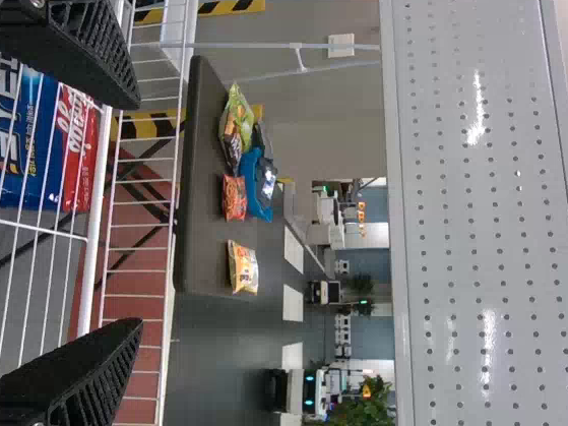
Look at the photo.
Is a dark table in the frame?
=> yes
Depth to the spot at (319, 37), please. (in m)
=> 1.86
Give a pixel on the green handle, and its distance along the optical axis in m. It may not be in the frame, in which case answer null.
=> null
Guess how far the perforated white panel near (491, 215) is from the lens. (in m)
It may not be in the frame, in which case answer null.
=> 0.39
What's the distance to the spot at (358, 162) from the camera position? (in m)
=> 2.18
